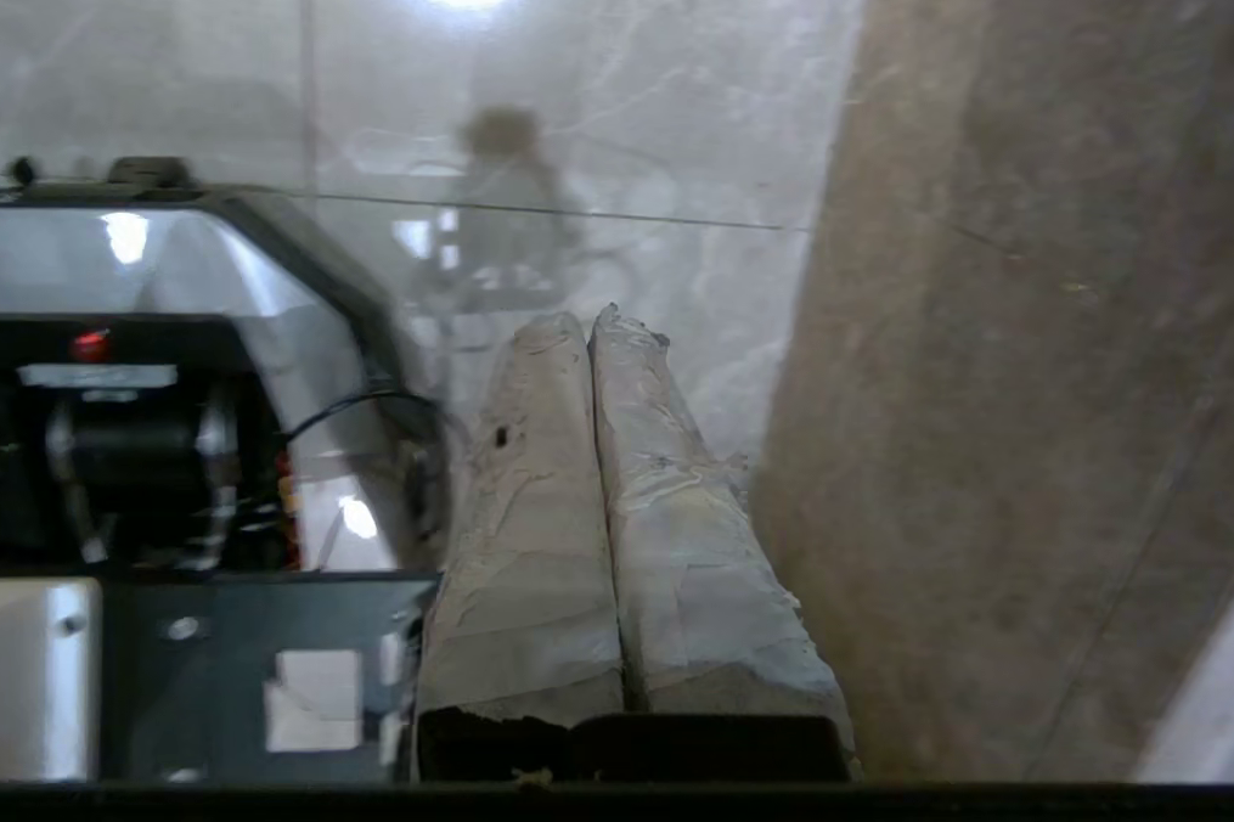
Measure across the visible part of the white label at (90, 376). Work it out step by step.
True size ~ 14.7 cm
Opposite edges: (20, 376), (176, 376)
Size in the image = 176 - 20 = 156 px
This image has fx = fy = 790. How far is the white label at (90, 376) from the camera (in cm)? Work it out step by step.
Depth = focal length * true size / size in the image = 790 * 14.7 / 156 = 74.4 cm
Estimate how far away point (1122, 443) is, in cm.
46.3
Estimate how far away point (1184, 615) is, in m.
0.419
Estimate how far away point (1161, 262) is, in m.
0.444
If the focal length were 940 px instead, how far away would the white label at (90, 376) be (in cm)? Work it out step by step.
Depth = focal length * true size / size in the image = 940 * 14.7 / 156 = 88.6 cm
